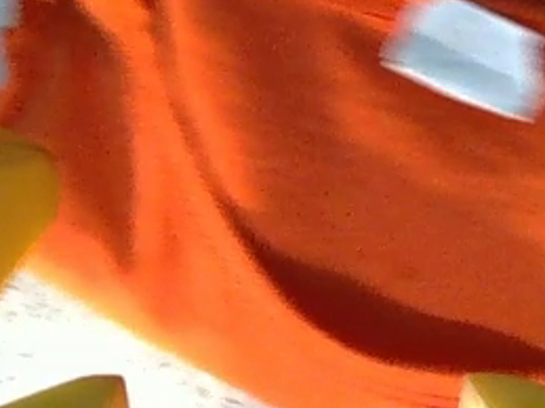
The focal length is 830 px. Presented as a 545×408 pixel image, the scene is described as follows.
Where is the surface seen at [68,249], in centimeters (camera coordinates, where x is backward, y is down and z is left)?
(-21.1, 1.1, 5.1)

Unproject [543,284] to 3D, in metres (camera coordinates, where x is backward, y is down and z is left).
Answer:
(-0.151, 0.014, -0.049)

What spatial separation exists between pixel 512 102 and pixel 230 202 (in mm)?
63

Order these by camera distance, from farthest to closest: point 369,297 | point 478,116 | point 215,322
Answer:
point 215,322
point 369,297
point 478,116

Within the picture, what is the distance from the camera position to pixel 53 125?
212 mm

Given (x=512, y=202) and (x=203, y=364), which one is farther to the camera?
(x=203, y=364)

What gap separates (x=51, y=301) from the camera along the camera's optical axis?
0.941 ft

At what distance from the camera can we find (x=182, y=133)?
17.9 cm

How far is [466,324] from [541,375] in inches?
0.64

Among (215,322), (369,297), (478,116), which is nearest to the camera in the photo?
(478,116)

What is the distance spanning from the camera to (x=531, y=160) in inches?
5.61

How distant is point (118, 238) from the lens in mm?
200

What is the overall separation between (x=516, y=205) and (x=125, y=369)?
16.8cm

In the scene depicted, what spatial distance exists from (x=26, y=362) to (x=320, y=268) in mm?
174

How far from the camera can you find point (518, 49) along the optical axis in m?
0.14

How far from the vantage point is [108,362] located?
0.923 ft

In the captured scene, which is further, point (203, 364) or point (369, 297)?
point (203, 364)

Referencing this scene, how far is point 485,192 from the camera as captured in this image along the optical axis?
14.9 cm

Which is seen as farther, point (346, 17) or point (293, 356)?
point (293, 356)

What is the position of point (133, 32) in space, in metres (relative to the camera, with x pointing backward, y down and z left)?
(-0.185, -0.039, 0.032)

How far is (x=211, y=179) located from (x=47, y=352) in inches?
5.90

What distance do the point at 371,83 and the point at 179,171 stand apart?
52 millimetres

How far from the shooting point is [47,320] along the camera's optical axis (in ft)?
0.95
